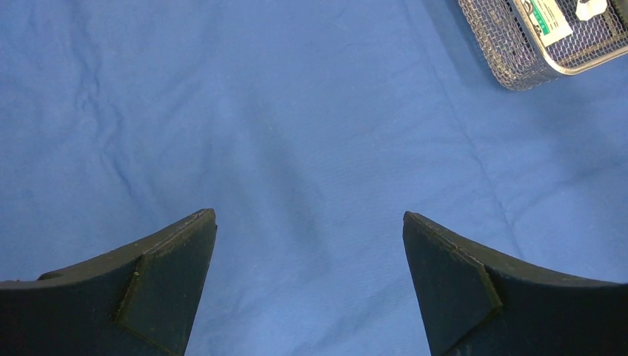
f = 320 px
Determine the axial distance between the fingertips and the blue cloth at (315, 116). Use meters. 0.159 m or so.
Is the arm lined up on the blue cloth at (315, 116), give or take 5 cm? No.
